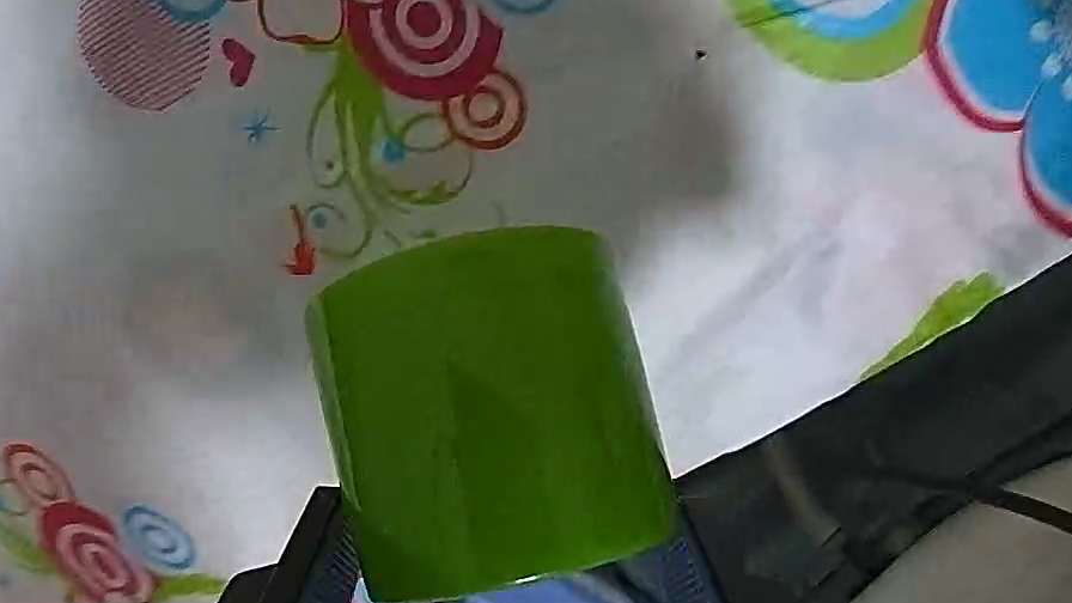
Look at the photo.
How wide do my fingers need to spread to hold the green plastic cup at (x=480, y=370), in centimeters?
4.6 centimeters
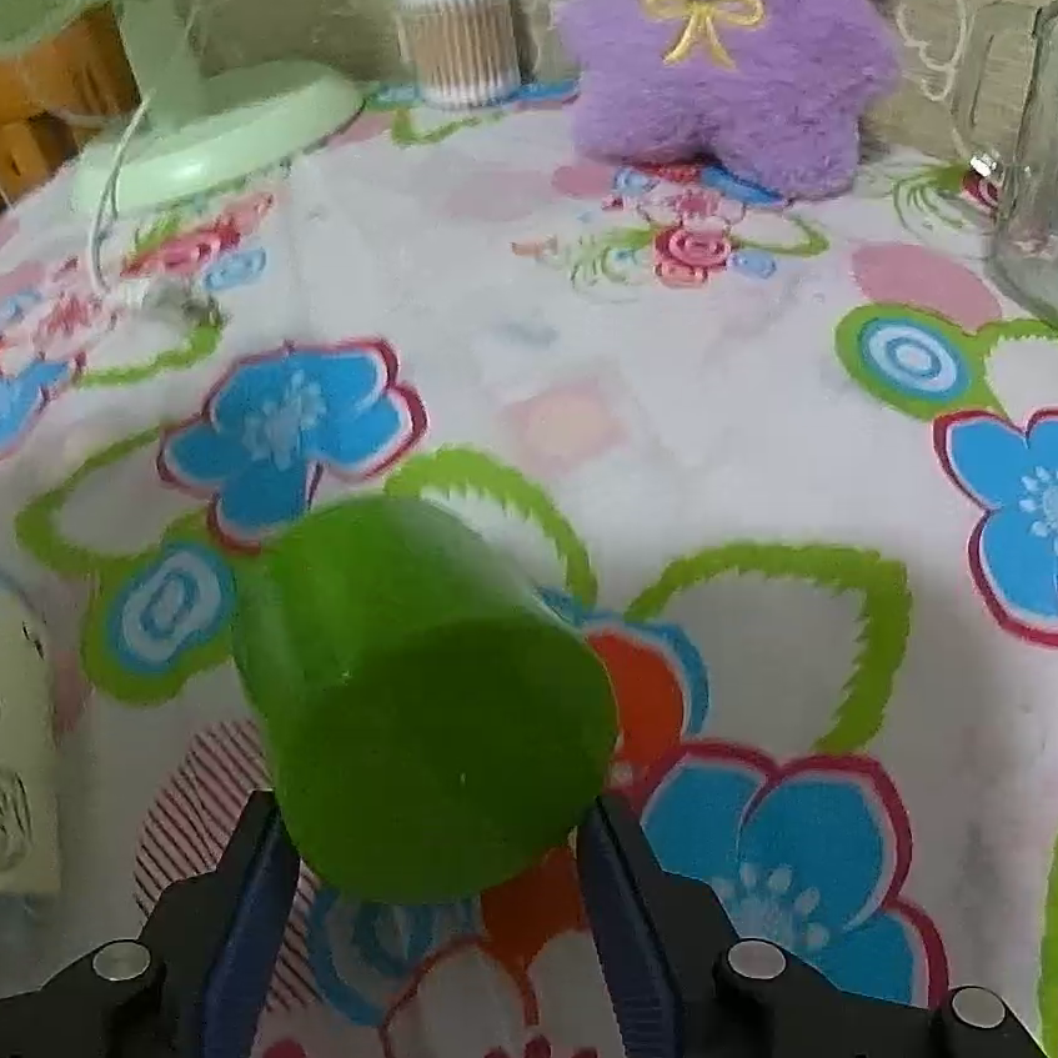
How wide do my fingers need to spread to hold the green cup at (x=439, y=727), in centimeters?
4.4 centimeters
